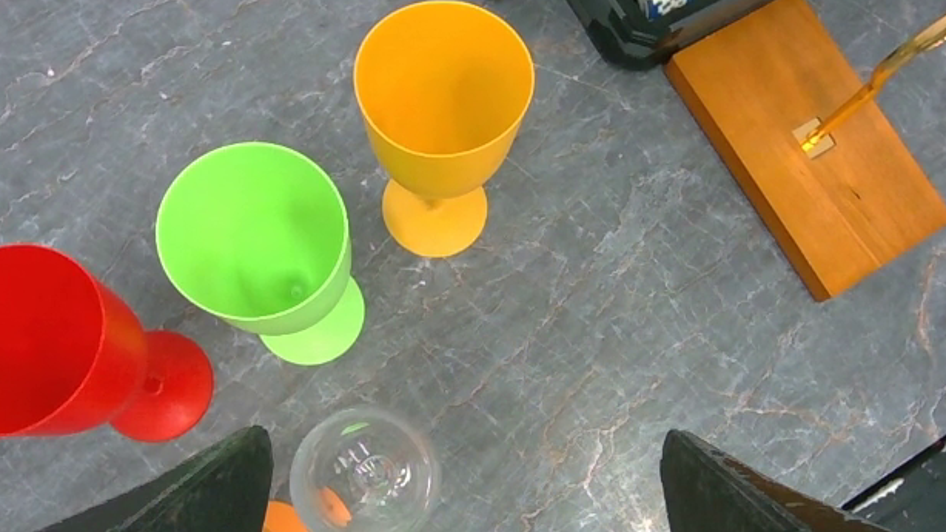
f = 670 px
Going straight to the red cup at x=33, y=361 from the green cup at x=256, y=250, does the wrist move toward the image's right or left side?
Left
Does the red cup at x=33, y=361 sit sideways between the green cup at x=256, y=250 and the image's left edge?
Yes
